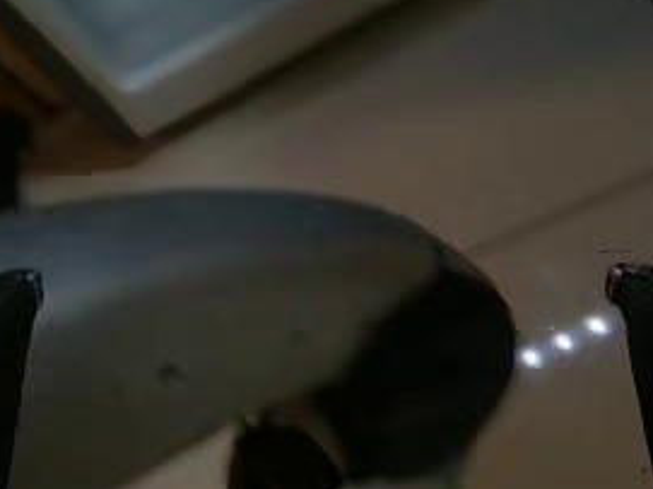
- depth from camera for the surface at [73, 54]
Use centimeters.
- 76.0 cm or so.
- Depth of the surface at [140, 18] from the viewer? Use centimeters.
- Roughly 76.9 cm from the viewpoint.
- What is the distance between the camera and the surface at [201, 389]? Use centimeters.
- 31.0 cm from the camera.
- What's the distance between the surface at [331, 249] and the surface at [201, 389]? Use centimeters.
- It comes to 6.4 cm.
- is the camera less than 60 cm away from the surface at [102, 261]
- yes
- Need depth of the surface at [331, 249] from the camera. Use centimeters.
- Close to 33.3 cm.
- Tell me how far into the scene the surface at [128, 389] sits, measured from the camera. Use centimeters.
- 29.0 cm.
- What depth does the camera see the surface at [413, 384] at? Use centimeters.
- It's about 38.0 cm away.
